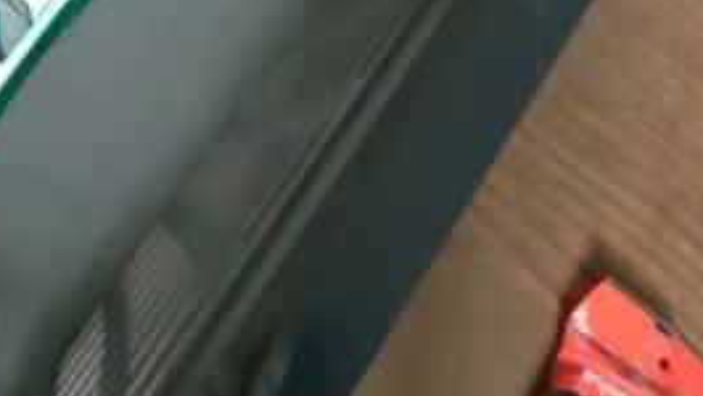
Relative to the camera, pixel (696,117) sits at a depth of 426mm.
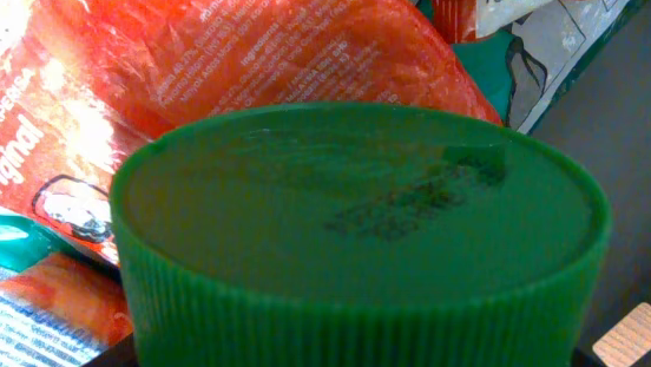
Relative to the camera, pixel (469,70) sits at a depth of 105mm.
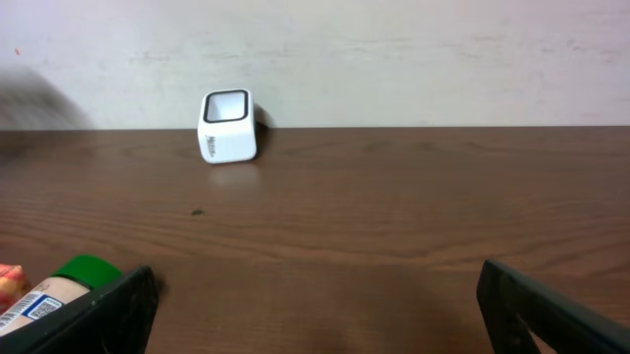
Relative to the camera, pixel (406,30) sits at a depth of 509mm.
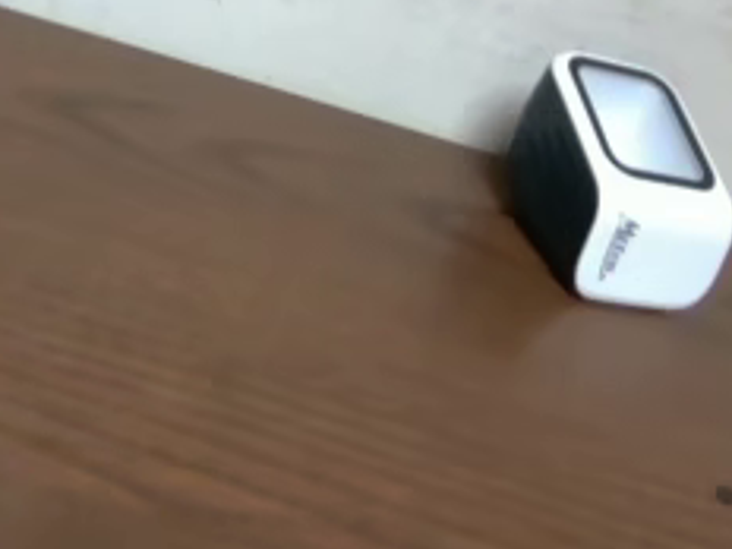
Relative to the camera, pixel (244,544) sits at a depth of 324mm.
